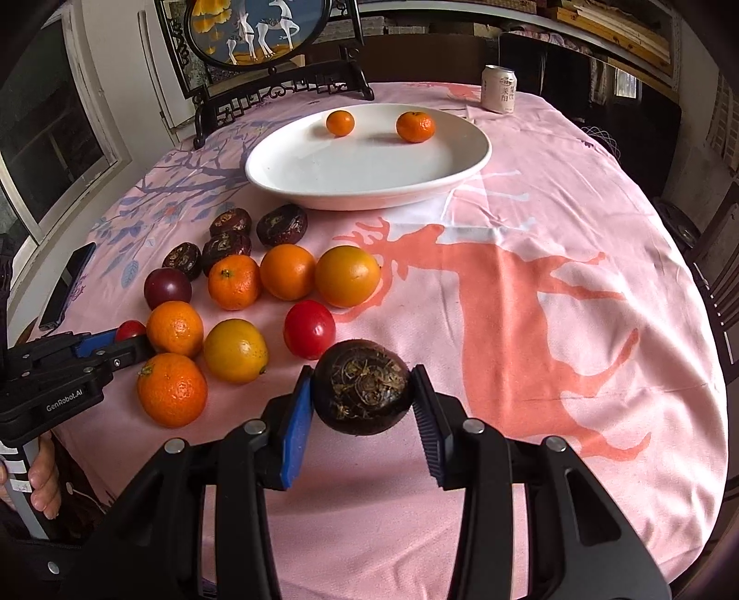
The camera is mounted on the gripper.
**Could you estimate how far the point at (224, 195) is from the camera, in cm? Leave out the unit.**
28.6

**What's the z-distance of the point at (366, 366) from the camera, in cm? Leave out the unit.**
10.7

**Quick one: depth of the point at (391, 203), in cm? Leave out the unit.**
20.4

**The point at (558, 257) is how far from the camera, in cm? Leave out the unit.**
17.0

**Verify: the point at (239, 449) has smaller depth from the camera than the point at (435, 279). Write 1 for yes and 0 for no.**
1

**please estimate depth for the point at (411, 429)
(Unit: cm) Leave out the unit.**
12.6

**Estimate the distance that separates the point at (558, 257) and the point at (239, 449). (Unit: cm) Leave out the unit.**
21.5

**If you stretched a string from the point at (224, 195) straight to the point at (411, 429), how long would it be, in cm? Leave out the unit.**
30.8

